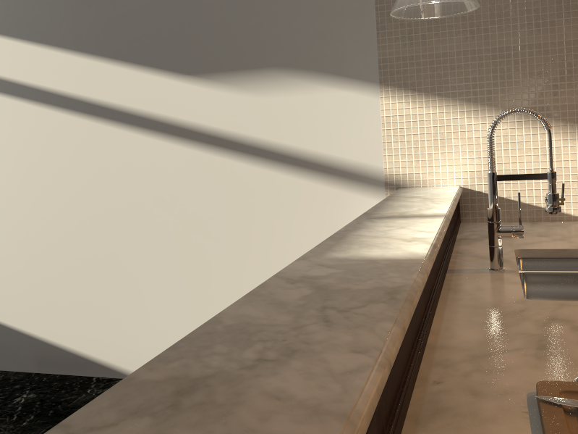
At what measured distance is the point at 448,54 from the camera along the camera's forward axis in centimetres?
313

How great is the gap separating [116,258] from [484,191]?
2142 mm

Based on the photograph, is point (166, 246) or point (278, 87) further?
point (166, 246)

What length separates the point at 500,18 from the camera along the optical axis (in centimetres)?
303

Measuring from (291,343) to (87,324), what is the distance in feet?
10.9

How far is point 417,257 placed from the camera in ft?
4.82

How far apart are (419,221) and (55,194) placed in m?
2.64

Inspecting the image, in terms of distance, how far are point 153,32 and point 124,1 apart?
0.26 m

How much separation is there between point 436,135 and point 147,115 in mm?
1642

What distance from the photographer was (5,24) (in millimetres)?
3881

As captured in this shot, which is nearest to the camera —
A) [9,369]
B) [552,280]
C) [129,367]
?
[552,280]

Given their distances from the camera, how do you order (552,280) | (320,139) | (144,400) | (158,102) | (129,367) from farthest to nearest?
(129,367) > (158,102) > (320,139) > (552,280) > (144,400)

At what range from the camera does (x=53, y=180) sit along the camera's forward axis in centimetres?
391

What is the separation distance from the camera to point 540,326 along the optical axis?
1523 millimetres

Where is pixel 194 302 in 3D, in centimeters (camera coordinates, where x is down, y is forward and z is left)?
(49, 373, 55)

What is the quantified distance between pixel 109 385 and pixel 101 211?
3.35 feet

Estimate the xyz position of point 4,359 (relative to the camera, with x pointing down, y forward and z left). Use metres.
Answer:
(0.91, 4.20, 1.83)

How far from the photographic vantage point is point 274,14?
3365mm

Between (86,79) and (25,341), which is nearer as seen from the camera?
(86,79)

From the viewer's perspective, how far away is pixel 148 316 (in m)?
3.84

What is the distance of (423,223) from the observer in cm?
200

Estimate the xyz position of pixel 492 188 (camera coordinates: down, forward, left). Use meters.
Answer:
(-0.10, 2.09, -0.66)

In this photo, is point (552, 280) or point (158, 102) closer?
point (552, 280)
